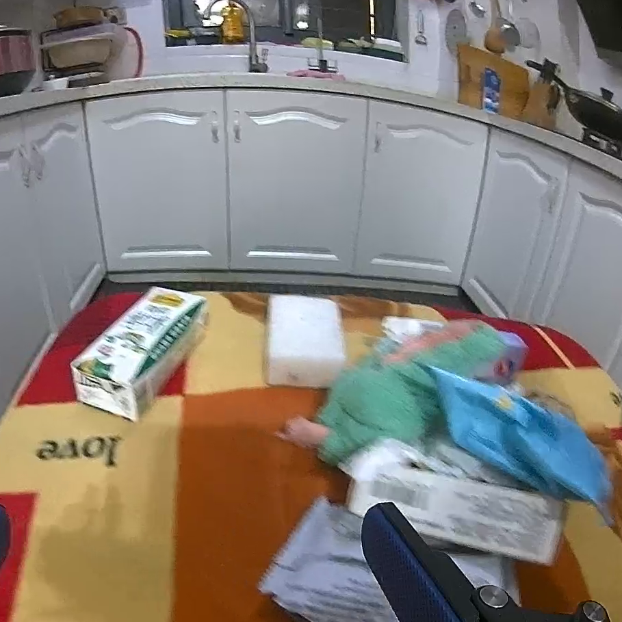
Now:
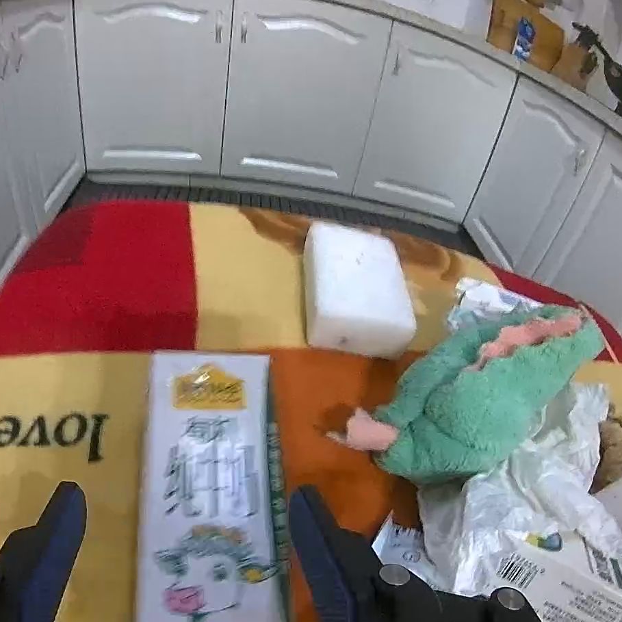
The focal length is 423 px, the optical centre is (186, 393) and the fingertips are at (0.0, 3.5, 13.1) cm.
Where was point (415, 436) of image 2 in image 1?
[340, 429]
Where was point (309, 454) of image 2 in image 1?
[269, 456]
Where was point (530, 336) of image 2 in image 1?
[426, 345]
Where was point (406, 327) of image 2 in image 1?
[338, 359]
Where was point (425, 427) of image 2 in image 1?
[346, 421]
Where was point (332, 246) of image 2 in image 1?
[282, 310]
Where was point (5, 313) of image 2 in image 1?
[44, 376]
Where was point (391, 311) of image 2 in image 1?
[326, 350]
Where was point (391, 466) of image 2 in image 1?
[328, 456]
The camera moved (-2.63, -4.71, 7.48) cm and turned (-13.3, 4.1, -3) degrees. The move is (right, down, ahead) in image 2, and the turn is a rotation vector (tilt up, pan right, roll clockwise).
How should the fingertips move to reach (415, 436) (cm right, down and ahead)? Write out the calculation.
Same point in image 1: (340, 429)
Lens distortion: too large to triangulate
Estimated depth ≈ 15.2 cm
Right of the camera ≈ 9.2 cm
Down from the camera ≈ 1.7 cm
From the fingertips = (right, down, depth) − fingertips = (9.2, 1.7, 15.2) − (0.0, 3.5, 13.1) = (9.2, -1.8, 2.1) cm
Between the fingers? no
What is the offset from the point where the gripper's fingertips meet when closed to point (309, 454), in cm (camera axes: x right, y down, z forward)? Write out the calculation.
Same point in image 1: (269, 456)
Lens distortion: small
Corrected for the turn = (269, 456) rotated by (13.3, -4.1, 3) degrees = (236, 361)
Parallax in y = 361 − 454 = -93 px
Pixels from centre = 361 − 393 = -32 px
Depth = (focal length × move down − pixels from centre × move ahead) / parallax = (423 × (-4.71) − (-32) × 7.48) / (-93) = (-1992.33 − (-239.36)) / (-93) = -1752.97 / (-93) = 18.8 cm
Right of the camera ≈ 5.7 cm
Down from the camera ≈ 2.8 cm
From the fingertips = (right, down, depth) − fingertips = (5.7, 2.8, 18.8) − (0.0, 3.5, 13.1) = (5.7, -0.7, 5.7) cm
Between the fingers? no
